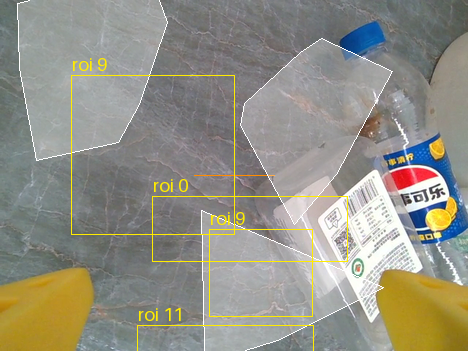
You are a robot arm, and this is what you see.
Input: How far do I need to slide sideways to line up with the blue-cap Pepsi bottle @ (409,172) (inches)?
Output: 5.1in right
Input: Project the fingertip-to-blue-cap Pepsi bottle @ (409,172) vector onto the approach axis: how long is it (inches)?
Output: 4.9in
